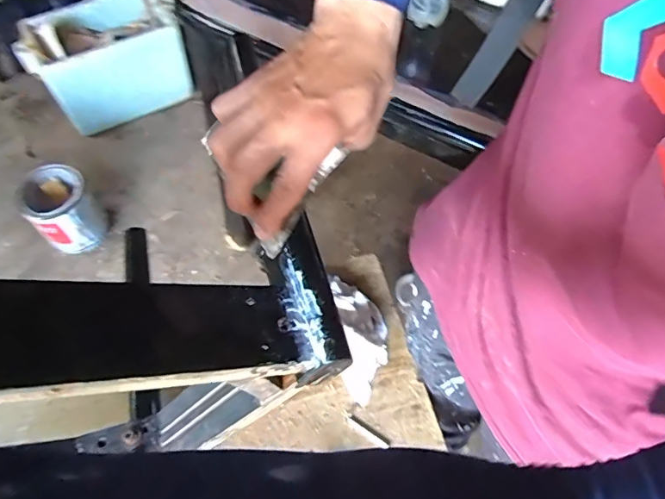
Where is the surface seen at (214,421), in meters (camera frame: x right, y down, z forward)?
(-0.120, 0.173, 0.486)

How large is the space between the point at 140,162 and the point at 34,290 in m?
1.309

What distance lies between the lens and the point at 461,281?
470 millimetres

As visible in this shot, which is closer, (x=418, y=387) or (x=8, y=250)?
(x=418, y=387)

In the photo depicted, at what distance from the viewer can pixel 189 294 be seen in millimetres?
343

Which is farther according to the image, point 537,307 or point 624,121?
point 537,307

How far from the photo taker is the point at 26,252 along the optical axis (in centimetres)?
136.7

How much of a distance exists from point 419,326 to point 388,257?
26.66 inches

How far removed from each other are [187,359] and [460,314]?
272 mm

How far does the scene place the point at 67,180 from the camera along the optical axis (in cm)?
125.1

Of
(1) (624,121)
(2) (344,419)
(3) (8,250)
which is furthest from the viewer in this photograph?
(3) (8,250)

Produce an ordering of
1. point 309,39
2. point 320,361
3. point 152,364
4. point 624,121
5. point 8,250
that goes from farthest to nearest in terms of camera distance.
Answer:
point 8,250, point 320,361, point 309,39, point 152,364, point 624,121

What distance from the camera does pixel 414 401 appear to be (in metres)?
0.684

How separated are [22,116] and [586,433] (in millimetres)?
1799

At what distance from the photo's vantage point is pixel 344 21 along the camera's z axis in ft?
1.054

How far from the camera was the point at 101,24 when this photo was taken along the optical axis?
145.6cm

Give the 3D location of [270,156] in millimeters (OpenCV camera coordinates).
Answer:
(-41, -62, 318)

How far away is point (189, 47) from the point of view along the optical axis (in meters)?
1.524

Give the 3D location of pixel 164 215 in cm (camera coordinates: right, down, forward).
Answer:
(-49.5, -9.9, 140.6)

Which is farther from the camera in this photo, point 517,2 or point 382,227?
point 382,227

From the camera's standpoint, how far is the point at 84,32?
1.444 meters

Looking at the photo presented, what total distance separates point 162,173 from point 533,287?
1316 millimetres

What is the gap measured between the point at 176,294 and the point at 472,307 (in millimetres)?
266
